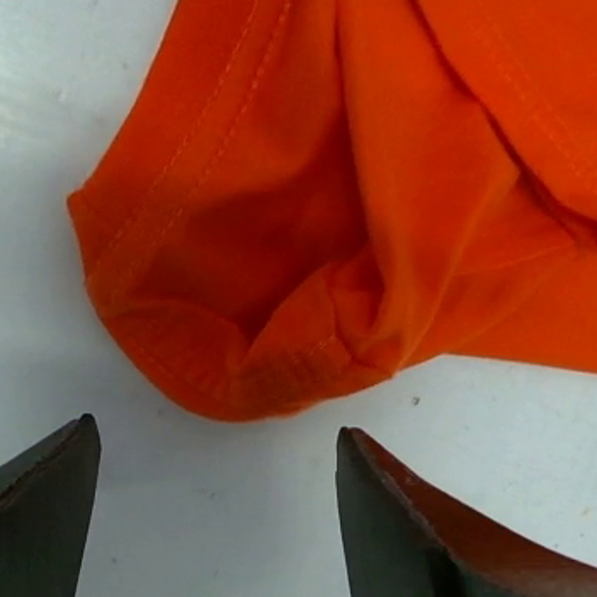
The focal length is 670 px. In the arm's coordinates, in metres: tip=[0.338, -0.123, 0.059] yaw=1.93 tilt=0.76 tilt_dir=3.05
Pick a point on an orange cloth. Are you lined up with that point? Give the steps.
Orange cloth: at (318, 167)
Going straight down, the gripper lands at: (174, 399)
Offset right in the picture ≈ 0.043 m
Offset up in the picture ≈ 0.062 m
Picture right, in the arm's axes = (cos(yaw), sin(yaw)) = (cos(1.93), sin(1.93)) = (-0.352, 0.936)
Picture up, in the arm's axes = (-sin(yaw), cos(yaw)) = (-0.936, -0.352)
Move = offset right · picture right + offset up · picture up = 0.043 · (-0.352, 0.936) + 0.062 · (-0.936, -0.352) = (-0.073, 0.018) m
Target = tip + move = (0.338, -0.123) + (-0.073, 0.018) = (0.265, -0.105) m
Distance to move = √((-0.073)² + 0.018²) = 0.075 m
Lined up (within 0.02 m)? 0.075 ≥ 0.02, so no
